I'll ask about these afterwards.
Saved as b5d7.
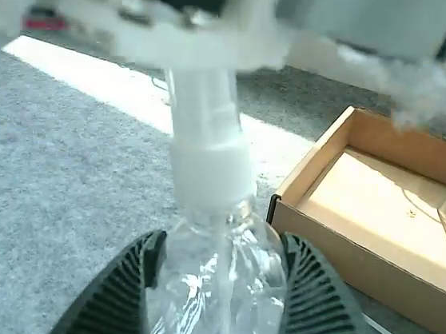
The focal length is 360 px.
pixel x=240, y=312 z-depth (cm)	11.0
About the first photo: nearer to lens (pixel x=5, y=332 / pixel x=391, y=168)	pixel x=5, y=332
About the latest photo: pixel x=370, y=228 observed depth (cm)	26.8
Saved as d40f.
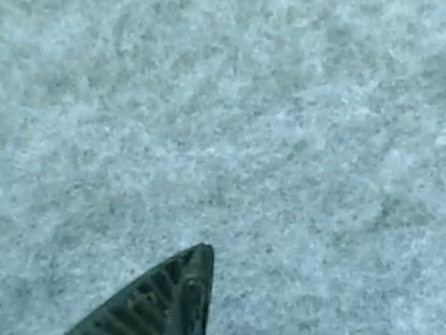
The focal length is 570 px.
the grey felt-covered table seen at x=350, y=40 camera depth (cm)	14.3
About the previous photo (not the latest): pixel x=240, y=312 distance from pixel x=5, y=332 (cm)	16.0
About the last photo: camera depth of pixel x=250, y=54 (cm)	14.4
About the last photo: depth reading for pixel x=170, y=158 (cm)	14.2
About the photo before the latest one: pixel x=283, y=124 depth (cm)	37.1
